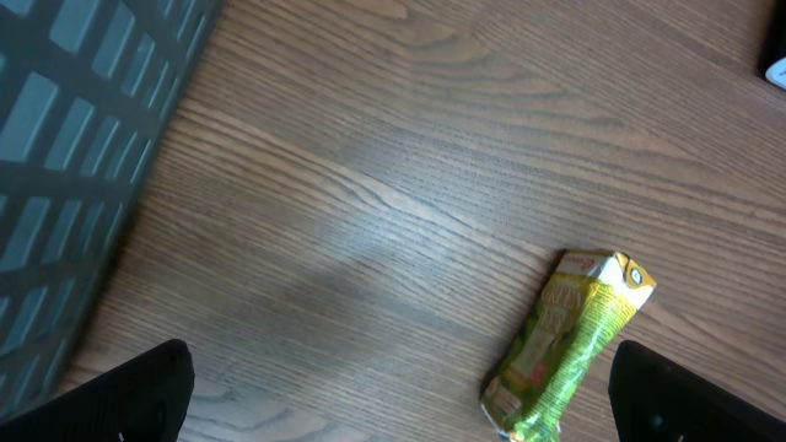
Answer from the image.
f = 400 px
[request] Moving forward 6cm along where it's aimed, does the hand stay short of the green packet near 598,289? Yes or no?
[reply] yes
[request] how much left or right till im lined up with the green packet near 598,289
[reply] 12cm to the right
